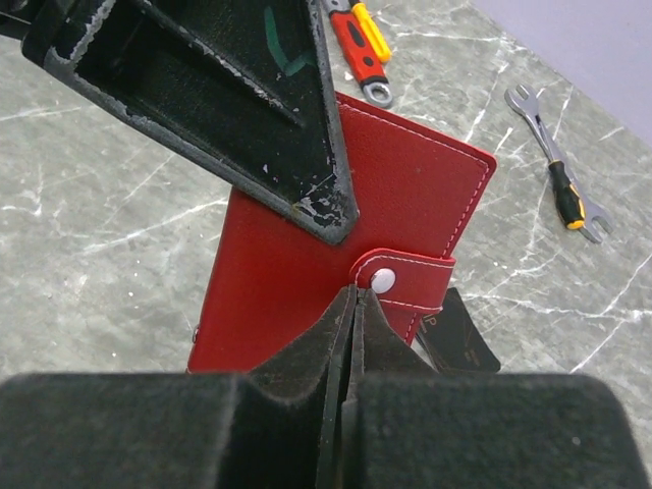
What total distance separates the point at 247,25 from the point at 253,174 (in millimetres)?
37

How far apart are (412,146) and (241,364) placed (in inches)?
3.55

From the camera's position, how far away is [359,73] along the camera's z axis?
1.578ft

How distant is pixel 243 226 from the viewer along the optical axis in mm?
137

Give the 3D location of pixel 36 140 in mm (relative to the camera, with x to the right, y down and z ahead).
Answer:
(-230, -84, 377)

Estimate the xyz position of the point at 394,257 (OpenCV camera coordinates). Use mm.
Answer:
(23, 4, 142)

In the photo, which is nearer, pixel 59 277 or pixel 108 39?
pixel 108 39

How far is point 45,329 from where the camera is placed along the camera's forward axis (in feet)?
1.05

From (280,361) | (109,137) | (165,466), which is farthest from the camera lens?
(109,137)

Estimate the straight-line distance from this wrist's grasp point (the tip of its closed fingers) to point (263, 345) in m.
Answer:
0.04

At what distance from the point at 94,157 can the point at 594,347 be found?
0.49m

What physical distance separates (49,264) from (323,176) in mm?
292

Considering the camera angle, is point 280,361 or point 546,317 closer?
point 280,361

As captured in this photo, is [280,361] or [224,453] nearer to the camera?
[224,453]

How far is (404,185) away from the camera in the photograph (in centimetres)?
13.8

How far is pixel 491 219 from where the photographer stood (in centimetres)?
45.4

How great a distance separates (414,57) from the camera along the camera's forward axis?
53.0 cm

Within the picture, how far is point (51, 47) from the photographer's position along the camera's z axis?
97 millimetres

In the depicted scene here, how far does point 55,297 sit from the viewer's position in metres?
0.33

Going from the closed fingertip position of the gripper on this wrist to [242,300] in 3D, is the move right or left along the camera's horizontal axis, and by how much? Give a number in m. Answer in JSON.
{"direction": "left", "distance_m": 0.037}

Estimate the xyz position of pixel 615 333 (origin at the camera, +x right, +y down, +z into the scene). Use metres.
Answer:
(0.302, 0.093, 0.429)

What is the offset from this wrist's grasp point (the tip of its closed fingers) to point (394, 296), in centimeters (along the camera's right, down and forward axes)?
(1.3, 0.0, -0.2)

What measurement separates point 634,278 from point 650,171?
186mm

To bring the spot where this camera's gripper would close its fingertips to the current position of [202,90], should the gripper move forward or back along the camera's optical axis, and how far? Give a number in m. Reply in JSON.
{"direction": "back", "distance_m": 0.034}

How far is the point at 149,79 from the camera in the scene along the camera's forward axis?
111mm

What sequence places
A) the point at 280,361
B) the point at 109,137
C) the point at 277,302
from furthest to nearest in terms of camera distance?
the point at 109,137, the point at 277,302, the point at 280,361
